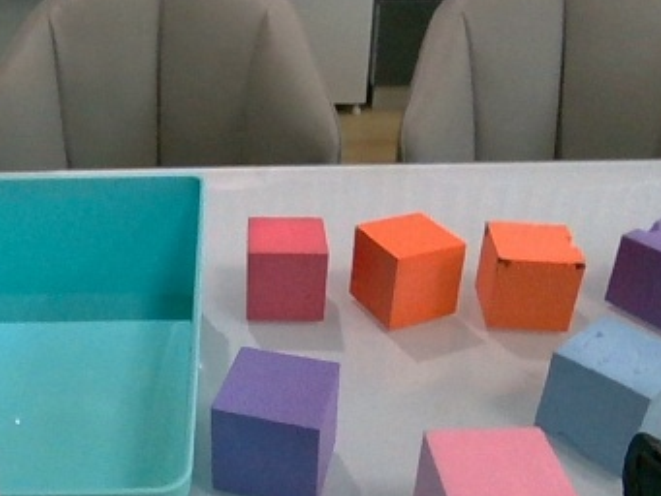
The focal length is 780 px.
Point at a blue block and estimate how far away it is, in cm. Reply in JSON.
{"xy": [619, 380], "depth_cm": 41.9}
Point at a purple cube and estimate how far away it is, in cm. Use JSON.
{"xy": [276, 405], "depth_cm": 40.1}
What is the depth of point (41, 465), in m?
0.457
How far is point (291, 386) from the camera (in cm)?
41.4
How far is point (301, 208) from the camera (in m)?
0.767
